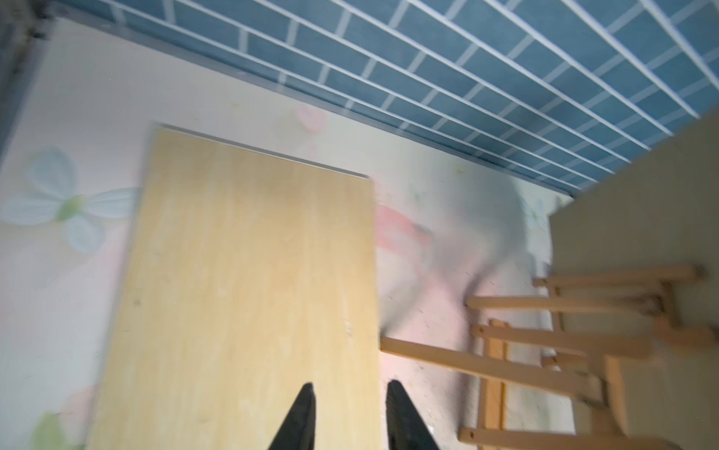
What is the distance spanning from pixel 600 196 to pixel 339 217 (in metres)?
0.464

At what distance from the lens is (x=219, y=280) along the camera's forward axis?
0.962 feet

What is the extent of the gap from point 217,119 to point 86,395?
1.074 ft

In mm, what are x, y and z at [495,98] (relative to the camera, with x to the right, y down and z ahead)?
(244, -211, 477)

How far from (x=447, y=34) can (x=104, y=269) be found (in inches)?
19.71

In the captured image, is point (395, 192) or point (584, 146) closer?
point (395, 192)

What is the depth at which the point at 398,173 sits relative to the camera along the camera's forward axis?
0.485m

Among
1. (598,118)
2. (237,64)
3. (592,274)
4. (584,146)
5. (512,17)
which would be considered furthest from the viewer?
(584,146)

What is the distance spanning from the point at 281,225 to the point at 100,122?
0.236 metres

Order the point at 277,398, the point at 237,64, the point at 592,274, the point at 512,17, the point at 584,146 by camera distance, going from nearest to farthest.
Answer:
the point at 277,398 → the point at 512,17 → the point at 237,64 → the point at 592,274 → the point at 584,146

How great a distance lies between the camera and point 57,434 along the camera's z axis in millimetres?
205

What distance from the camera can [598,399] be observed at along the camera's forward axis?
0.212 meters

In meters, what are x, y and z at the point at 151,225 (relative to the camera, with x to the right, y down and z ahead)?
(-0.239, 0.001, 0.283)

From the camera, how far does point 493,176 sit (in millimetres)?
619

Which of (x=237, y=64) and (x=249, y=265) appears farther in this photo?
(x=237, y=64)

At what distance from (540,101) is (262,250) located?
53.8cm

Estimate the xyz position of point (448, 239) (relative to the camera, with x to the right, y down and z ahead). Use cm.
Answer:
(17.2, 2.9, 49.5)

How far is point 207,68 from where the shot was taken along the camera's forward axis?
38.1 cm

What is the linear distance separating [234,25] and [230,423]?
18.18 inches

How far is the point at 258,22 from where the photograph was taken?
0.350m

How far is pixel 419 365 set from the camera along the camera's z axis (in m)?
0.387

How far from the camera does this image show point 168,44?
368mm

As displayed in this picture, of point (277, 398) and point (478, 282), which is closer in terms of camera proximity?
point (277, 398)
